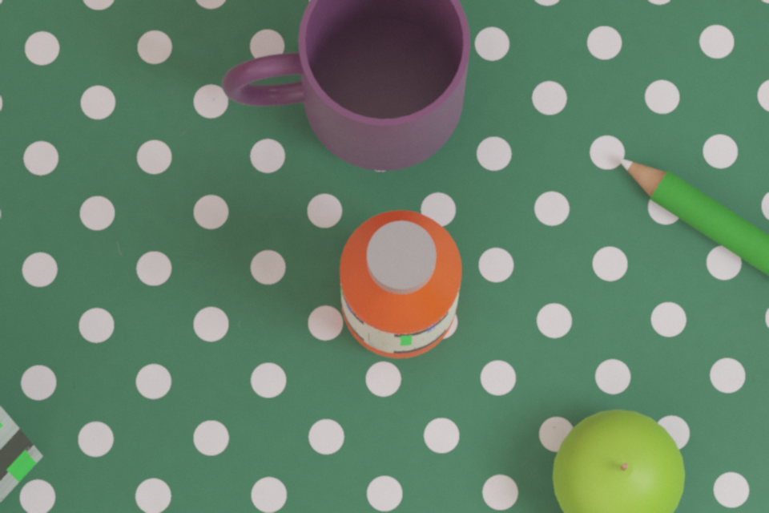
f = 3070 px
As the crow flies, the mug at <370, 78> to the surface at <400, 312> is 0.15 m.
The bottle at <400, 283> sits 1.32 m from the camera.
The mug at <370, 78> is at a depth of 1.45 m.
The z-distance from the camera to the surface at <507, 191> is 1.45 m.
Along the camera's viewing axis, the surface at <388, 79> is 1.45 m out.
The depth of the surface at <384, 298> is 1.34 m.
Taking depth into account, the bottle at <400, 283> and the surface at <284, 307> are 0.13 m apart.
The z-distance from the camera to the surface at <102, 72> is 1.46 m.
